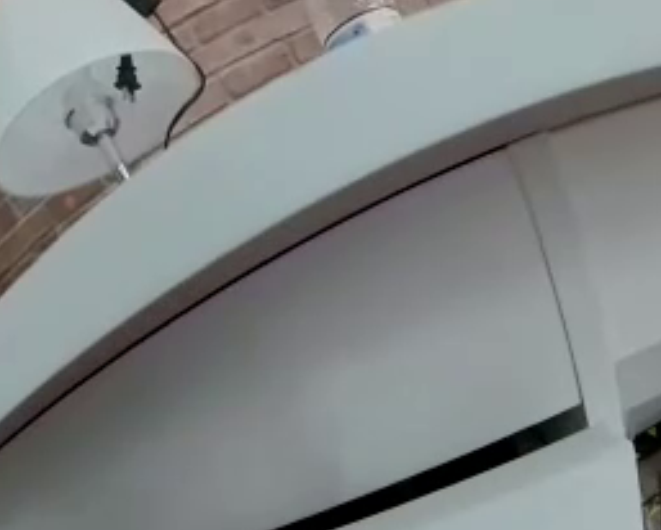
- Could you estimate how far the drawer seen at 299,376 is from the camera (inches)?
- 4.1 inches
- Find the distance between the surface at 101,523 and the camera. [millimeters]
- 116 millimeters
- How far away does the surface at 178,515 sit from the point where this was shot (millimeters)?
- 113 millimeters
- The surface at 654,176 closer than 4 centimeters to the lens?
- Nope
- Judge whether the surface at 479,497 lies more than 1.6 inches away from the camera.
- Yep
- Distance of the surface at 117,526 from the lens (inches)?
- 4.6 inches
